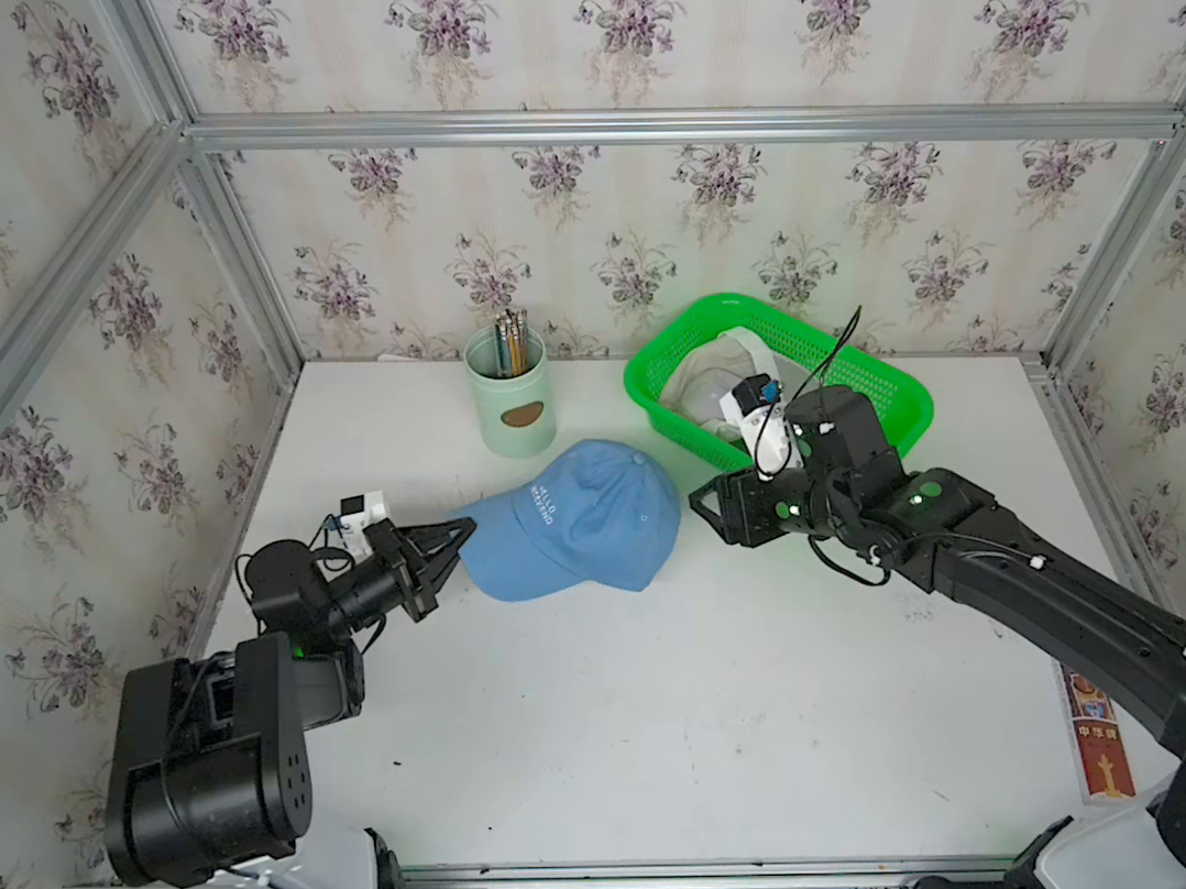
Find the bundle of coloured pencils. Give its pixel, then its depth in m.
(511, 329), 1.025 m
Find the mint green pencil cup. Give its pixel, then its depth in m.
(519, 415), 1.034 m
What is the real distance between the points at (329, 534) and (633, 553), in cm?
31.8
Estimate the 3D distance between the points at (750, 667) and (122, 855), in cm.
64.8
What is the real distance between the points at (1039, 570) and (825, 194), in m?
0.697
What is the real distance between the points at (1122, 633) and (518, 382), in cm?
70.5
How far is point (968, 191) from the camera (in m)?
1.079
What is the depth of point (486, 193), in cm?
106.6
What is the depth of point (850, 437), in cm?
60.6
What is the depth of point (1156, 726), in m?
0.461
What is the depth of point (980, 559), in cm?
53.5
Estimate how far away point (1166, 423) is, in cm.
105.3
